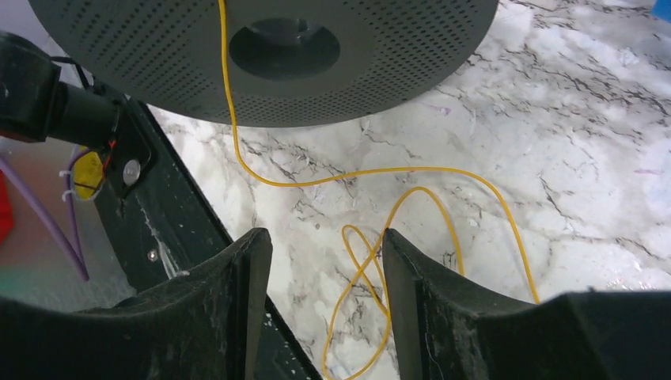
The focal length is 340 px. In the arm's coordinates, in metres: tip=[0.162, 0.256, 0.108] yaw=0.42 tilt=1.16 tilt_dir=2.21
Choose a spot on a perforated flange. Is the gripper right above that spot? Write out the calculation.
Perforated flange: at (145, 43)
Going straight down, the gripper lands at: (396, 249)
Error right in the image: about -0.056 m
Error up in the image: about 0.080 m
Image right, in the arm's axes = (cos(yaw), sin(yaw)) = (cos(0.42), sin(0.42)) = (0.913, 0.408)
Image up, in the arm's axes = (-sin(yaw), cos(yaw)) = (-0.408, 0.913)
Move = error right * image right + error up * image up = -0.056 * (0.913, 0.408) + 0.080 * (-0.408, 0.913) = (-0.084, 0.050) m
Target = tip + move = (0.162, 0.256) + (-0.084, 0.050) = (0.078, 0.306) m
Length of the move = sqrt((-0.084)^2 + 0.050^2) = 0.098 m
Lined up (within 0.02 m)? 0.098 >= 0.02, so no
